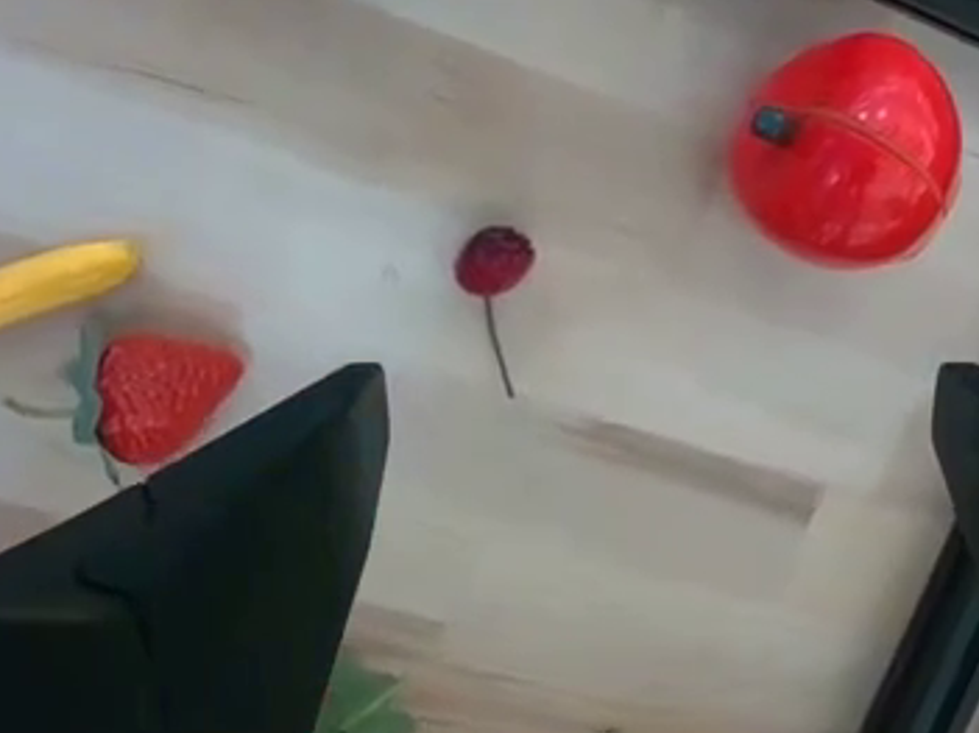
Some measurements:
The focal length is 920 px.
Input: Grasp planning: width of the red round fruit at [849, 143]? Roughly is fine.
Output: Roughly 5 centimetres.
